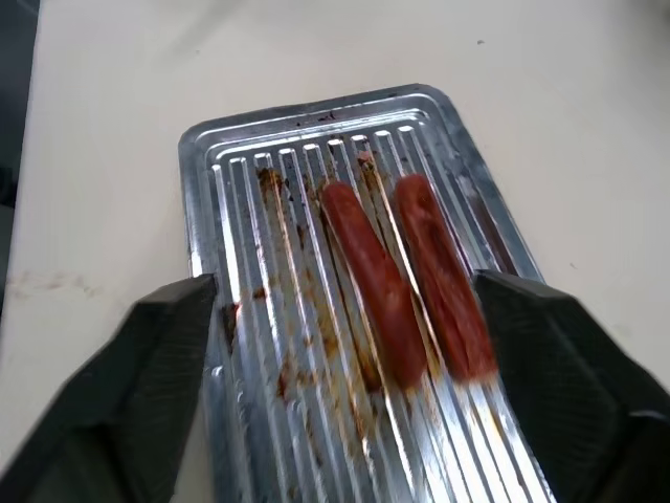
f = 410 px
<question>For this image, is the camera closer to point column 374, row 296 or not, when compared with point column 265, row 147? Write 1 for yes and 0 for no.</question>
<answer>1</answer>
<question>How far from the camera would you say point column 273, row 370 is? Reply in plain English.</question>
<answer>About 6.6 inches.</answer>
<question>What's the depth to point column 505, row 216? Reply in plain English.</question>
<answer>I'd say 7.2 inches.</answer>
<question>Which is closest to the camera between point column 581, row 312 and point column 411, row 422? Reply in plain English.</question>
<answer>Point column 581, row 312 is nearer the lens.</answer>
